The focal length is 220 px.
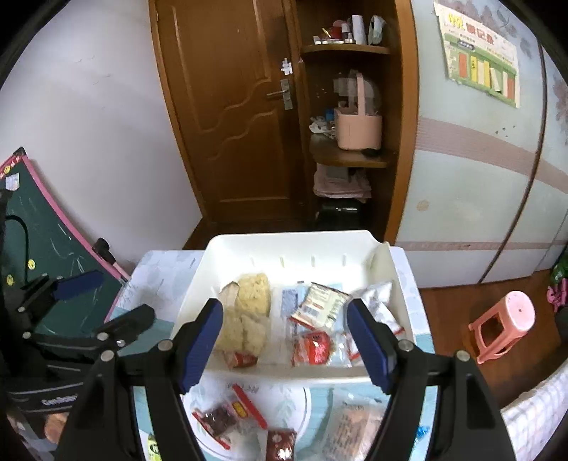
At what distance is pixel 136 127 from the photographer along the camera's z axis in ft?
2.878

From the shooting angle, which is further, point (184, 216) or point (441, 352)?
point (184, 216)

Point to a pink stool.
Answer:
(504, 326)

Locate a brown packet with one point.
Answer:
[280, 443]

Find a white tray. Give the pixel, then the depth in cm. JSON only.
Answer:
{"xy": [291, 248], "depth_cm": 39.3}

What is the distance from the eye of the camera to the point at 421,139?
537 millimetres

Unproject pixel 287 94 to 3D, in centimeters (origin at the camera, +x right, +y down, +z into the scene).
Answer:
(1.2, -84.3, 101.0)

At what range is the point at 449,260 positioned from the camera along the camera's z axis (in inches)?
34.33

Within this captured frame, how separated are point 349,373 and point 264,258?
256 mm

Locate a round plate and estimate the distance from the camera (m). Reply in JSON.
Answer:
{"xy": [306, 409], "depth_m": 0.234}

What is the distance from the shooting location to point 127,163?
2.880 feet

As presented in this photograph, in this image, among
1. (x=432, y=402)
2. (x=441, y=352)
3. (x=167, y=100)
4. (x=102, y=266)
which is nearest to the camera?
(x=432, y=402)

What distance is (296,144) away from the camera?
1.232 metres

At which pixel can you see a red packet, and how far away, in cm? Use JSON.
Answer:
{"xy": [312, 348], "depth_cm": 25.3}

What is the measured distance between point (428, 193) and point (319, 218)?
57.2 centimetres

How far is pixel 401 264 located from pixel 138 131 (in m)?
1.361

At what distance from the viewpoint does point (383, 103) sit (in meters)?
0.601

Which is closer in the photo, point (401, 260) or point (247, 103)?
point (401, 260)

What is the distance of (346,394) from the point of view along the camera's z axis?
0.789 ft

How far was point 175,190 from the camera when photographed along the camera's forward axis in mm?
1335

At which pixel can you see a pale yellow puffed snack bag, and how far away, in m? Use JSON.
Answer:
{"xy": [245, 326], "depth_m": 0.283}

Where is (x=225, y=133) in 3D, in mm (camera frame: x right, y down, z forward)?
(-380, -710, 1229)

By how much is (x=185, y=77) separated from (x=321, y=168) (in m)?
1.054
